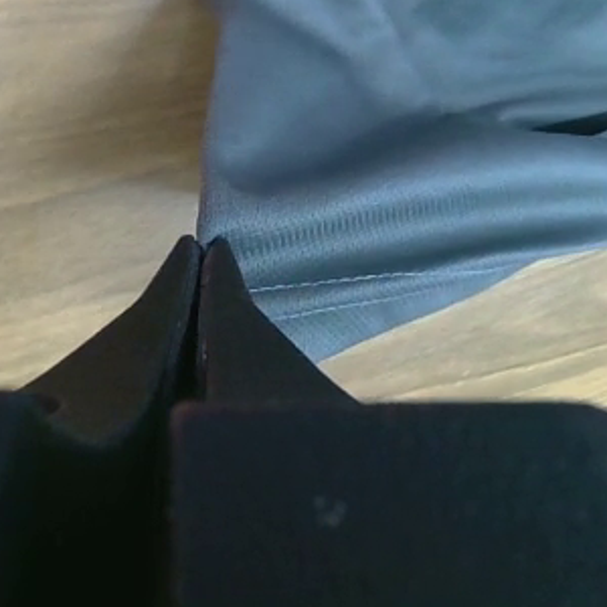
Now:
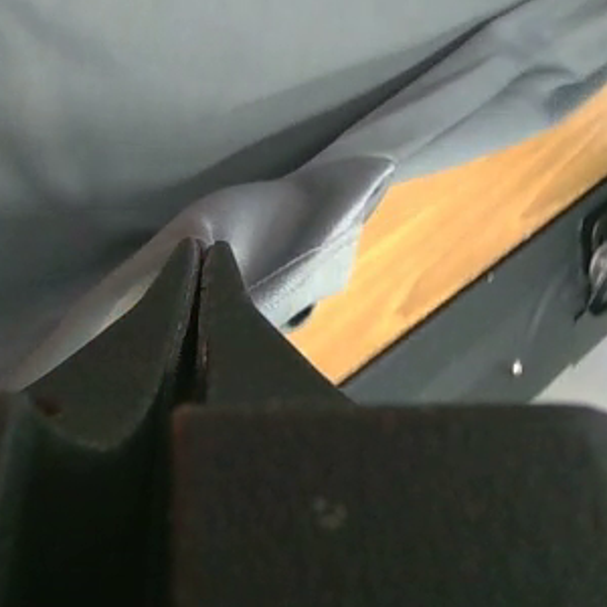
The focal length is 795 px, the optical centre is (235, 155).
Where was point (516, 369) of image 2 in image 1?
out of view
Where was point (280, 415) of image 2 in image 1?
on the gripper
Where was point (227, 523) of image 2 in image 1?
on the gripper
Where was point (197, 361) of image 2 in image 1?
on the gripper
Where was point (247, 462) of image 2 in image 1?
on the gripper
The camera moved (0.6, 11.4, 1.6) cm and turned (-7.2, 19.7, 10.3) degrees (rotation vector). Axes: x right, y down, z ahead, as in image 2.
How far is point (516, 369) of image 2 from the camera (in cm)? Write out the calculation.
In image 1: out of view, so can't triangulate
Depth ≈ 49.7 cm
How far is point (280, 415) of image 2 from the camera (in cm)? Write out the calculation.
In image 1: it moves with the camera, so can't triangulate
Depth ≈ 3.3 cm
